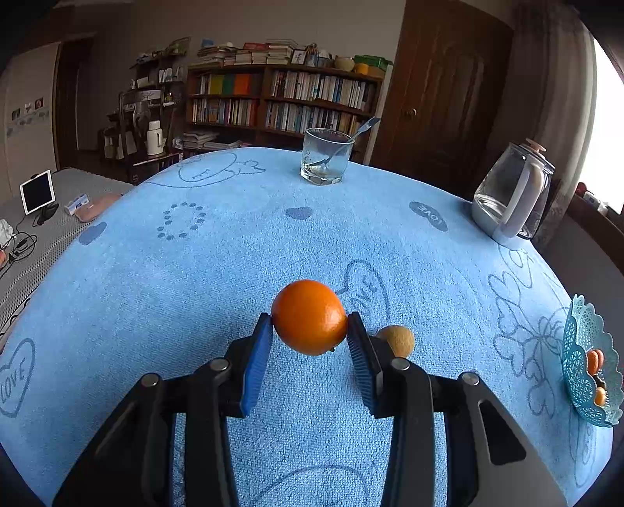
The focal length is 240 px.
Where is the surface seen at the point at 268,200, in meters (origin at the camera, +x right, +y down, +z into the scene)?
(-0.049, -0.067, 0.277)

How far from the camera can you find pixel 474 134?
1285 mm

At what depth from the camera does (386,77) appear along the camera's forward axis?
128.7cm

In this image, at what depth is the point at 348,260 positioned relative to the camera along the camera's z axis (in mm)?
221

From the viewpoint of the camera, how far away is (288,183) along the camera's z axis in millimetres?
329

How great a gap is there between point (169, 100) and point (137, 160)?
1.044 meters

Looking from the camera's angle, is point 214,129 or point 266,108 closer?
point 266,108

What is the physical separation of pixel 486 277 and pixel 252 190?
0.321 meters

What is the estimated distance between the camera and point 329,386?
0.431ft

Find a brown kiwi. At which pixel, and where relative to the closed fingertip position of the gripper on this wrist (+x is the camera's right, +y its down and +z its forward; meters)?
(396, 340), offset (0.058, 0.021, 0.014)

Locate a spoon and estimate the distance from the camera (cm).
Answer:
[325,161], 33.7 cm

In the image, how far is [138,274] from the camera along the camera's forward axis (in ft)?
0.513

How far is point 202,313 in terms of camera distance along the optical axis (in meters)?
0.151

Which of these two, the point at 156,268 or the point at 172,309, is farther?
the point at 156,268

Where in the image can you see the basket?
(585, 374)

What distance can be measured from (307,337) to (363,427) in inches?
2.78

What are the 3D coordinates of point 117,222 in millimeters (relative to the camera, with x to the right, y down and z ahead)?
(-201, -37, 190)

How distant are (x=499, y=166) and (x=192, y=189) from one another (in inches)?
20.27

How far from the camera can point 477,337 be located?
17.4 centimetres

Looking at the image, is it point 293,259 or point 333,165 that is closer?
point 293,259
